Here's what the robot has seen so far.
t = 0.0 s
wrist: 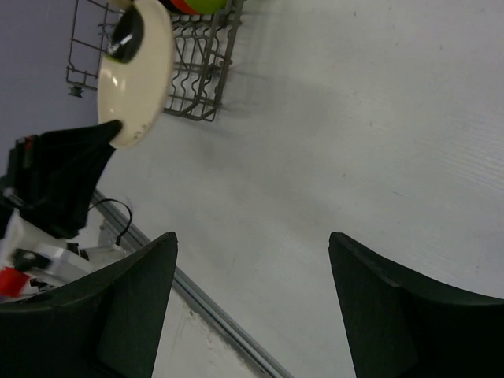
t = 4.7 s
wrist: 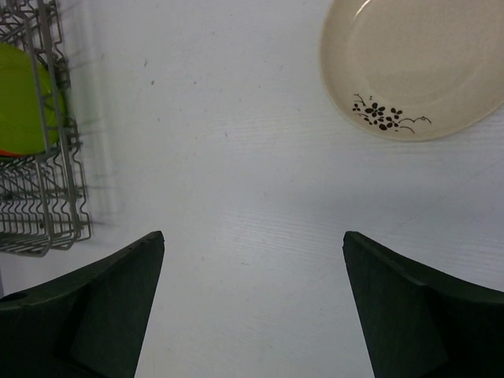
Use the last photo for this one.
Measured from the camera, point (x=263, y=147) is 322 millimetres away.
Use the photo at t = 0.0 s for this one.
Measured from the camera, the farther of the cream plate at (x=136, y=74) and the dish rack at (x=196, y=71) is the dish rack.
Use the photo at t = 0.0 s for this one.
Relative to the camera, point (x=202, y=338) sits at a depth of 499 millimetres.
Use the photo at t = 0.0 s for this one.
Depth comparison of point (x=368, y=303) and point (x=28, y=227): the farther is point (x=28, y=227).
